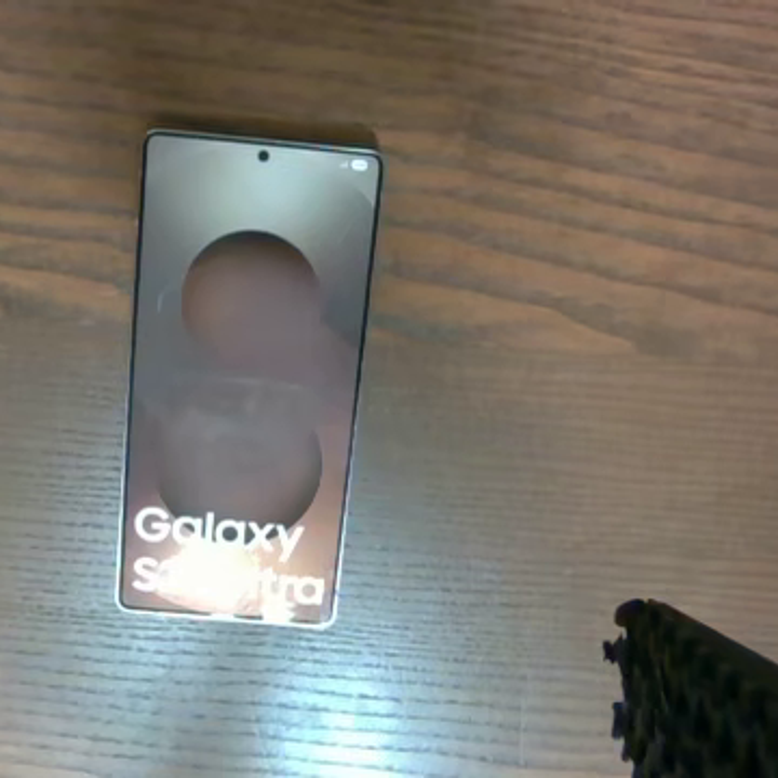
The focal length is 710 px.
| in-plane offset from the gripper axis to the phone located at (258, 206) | 1 cm left, 3 cm up |
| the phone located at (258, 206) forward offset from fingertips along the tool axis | 15 cm |
